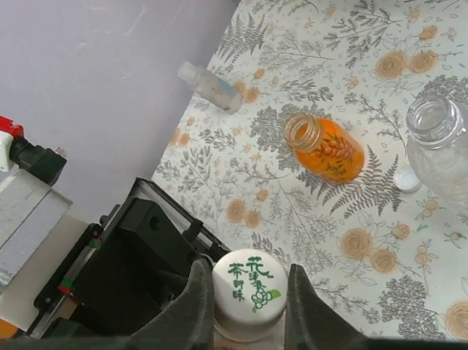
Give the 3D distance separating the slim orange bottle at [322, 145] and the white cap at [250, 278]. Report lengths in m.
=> 0.32 m.
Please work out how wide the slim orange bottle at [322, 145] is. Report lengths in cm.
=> 6 cm.
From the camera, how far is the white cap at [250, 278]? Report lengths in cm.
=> 12 cm.
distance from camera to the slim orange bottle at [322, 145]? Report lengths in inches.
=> 16 in.
